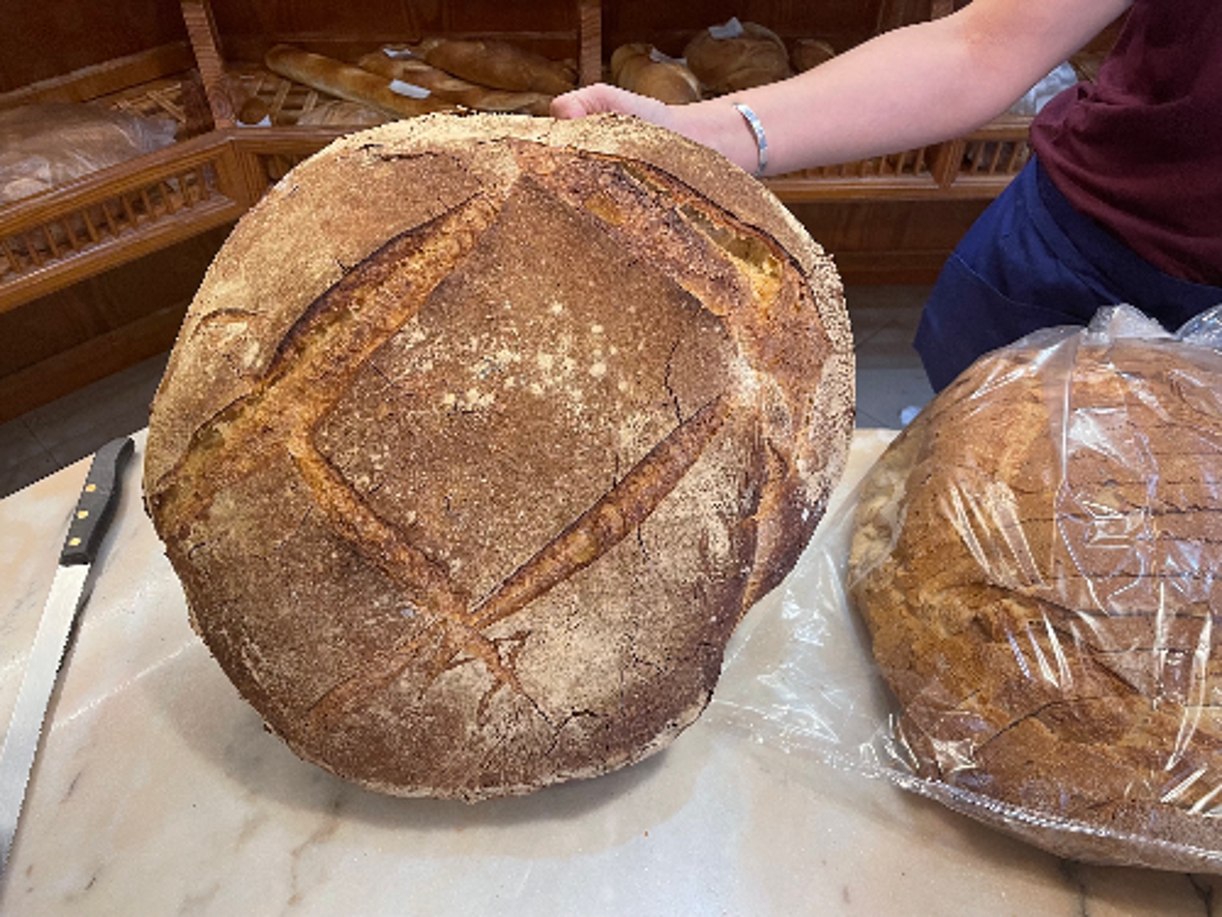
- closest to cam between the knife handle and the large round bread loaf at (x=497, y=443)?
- The large round bread loaf.
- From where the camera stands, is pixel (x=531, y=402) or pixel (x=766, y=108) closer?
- Pixel (x=531, y=402).
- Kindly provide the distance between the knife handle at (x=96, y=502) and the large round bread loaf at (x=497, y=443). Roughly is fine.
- 0.41 meters.
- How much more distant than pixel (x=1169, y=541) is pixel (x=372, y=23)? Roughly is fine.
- 0.54 meters.
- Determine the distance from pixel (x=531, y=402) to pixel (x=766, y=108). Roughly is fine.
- 0.35 meters.
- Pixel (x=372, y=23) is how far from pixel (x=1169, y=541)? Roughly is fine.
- 0.94 meters.
